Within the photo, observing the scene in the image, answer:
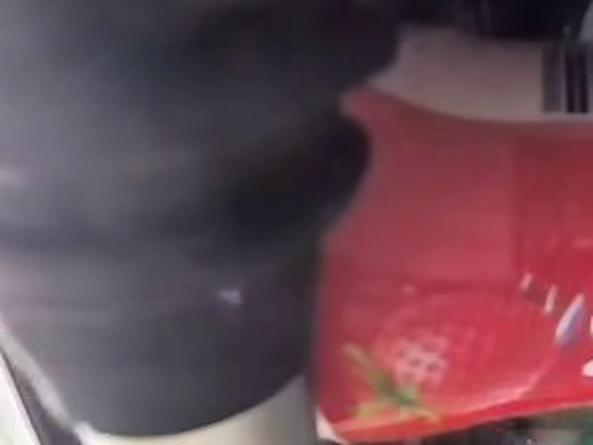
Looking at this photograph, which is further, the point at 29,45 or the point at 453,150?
the point at 453,150

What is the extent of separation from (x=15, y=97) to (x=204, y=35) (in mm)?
15

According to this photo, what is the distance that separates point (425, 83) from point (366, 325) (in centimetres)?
3.4

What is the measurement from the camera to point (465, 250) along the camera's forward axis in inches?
3.26

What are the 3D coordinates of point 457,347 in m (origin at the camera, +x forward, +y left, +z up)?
(0.084, -0.023, -0.018)

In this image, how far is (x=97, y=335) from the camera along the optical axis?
0.211 ft

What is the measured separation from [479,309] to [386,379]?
0.017m

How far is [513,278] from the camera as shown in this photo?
0.268 ft

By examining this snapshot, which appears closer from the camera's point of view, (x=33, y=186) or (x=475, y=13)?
(x=33, y=186)

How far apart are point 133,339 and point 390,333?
0.116 ft

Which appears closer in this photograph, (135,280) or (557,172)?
(135,280)

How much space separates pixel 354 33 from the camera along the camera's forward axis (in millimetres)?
59

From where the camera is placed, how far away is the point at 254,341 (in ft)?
0.220

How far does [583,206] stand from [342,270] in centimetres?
3.5

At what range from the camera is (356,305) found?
0.083 meters

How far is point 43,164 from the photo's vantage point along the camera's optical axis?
55 millimetres

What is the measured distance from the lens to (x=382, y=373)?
3.38 inches

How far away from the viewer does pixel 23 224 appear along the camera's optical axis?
59 millimetres

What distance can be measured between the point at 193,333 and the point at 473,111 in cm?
4.9

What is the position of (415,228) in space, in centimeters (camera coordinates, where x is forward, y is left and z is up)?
(8.3, -1.6, -0.1)

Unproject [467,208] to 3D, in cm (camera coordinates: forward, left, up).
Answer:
(8.3, -2.4, 0.2)
